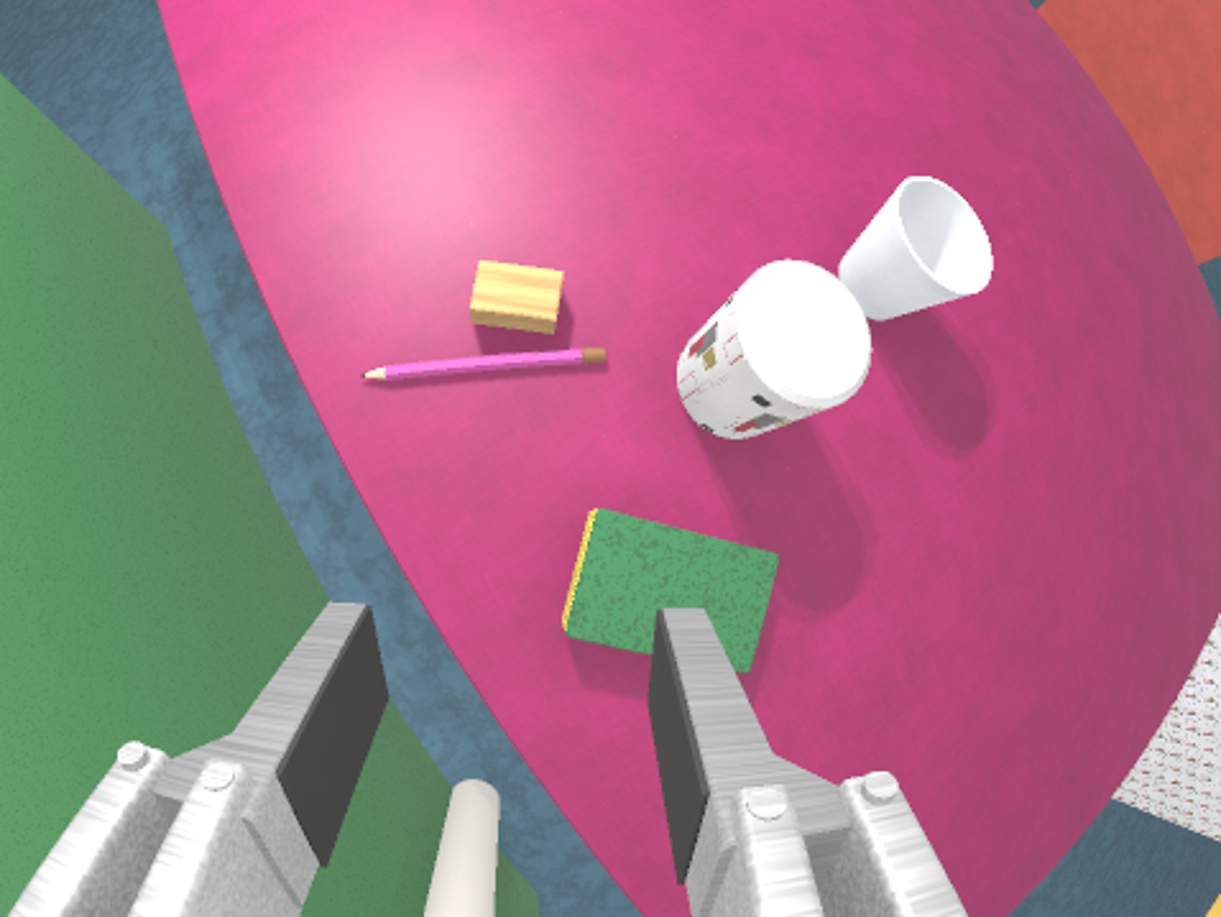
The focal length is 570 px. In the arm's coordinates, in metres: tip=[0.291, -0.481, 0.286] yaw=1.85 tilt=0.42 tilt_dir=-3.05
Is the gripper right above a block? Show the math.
Block: pixel (517, 297)
Going straight down, the gripper lands at: (517, 566)
Offset right in the image ≈ -0.002 m
Offset up in the image ≈ 0.153 m
Image right, in the arm's axes = (cos(yaw), sin(yaw)) = (cos(1.85), sin(1.85)) = (-0.276, 0.961)
Image up, in the arm's axes = (-sin(yaw), cos(yaw)) = (-0.961, -0.276)
Move = offset right × image right + offset up × image up = -0.002 × (-0.276, 0.961) + 0.153 × (-0.961, -0.276) = (-0.146, -0.044) m
Target = tip + move = (0.291, -0.481) + (-0.146, -0.044) = (0.145, -0.525) m
Length of the move = √((-0.146)² + (-0.044)²) = 0.152 m
Lined up (within 0.02 m)? 0.152 ≥ 0.02, so no
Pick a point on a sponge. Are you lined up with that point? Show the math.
Sponge: pixel (665, 575)
Going straight down, the gripper lands at: (517, 566)
Offset right in the image ≈ 0.079 m
Offset up in the image ≈ -0.003 m
Image right, in the arm's axes = (cos(yaw), sin(yaw)) = (cos(1.85), sin(1.85)) = (-0.276, 0.961)
Image up, in the arm's axes = (-sin(yaw), cos(yaw)) = (-0.961, -0.276)
Move = offset right × image right + offset up × image up = 0.079 × (-0.276, 0.961) + (-0.003) × (-0.961, -0.276) = (-0.019, 0.077) m
Target = tip + move = (0.291, -0.481) + (-0.019, 0.077) = (0.272, -0.404) m
Length of the move = √((-0.019)² + 0.077²) = 0.079 m
Lined up (within 0.02 m)? 0.079 ≥ 0.02, so no
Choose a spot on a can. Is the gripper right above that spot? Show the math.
Can: pixel (775, 353)
Going straight down, the gripper lands at: (517, 566)
Offset right in the image ≈ 0.113 m
Offset up in the image ≈ 0.100 m
Image right, in the arm's axes = (cos(yaw), sin(yaw)) = (cos(1.85), sin(1.85)) = (-0.276, 0.961)
Image up, in the arm's axes = (-sin(yaw), cos(yaw)) = (-0.961, -0.276)
Move = offset right × image right + offset up × image up = 0.113 × (-0.276, 0.961) + 0.100 × (-0.961, -0.276) = (-0.127, 0.081) m
Target = tip + move = (0.291, -0.481) + (-0.127, 0.081) = (0.164, -0.400) m
Length of the move = √((-0.127)² + 0.081²) = 0.151 m
Lined up (within 0.02 m)? 0.151 ≥ 0.02, so no
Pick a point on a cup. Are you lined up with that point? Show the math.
Cup: pixel (936, 241)
Going straight down, the gripper lands at: (517, 566)
Offset right in the image ≈ 0.283 m
Offset up in the image ≈ 0.217 m
Image right, in the arm's axes = (cos(yaw), sin(yaw)) = (cos(1.85), sin(1.85)) = (-0.276, 0.961)
Image up, in the arm's axes = (-sin(yaw), cos(yaw)) = (-0.961, -0.276)
Move = offset right × image right + offset up × image up = 0.283 × (-0.276, 0.961) + 0.217 × (-0.961, -0.276) = (-0.287, 0.212) m
Target = tip + move = (0.291, -0.481) + (-0.287, 0.212) = (0.004, -0.269) m
Length of the move = √((-0.287)² + 0.212²) = 0.357 m
Lined up (within 0.02 m)? 0.357 ≥ 0.02, so no
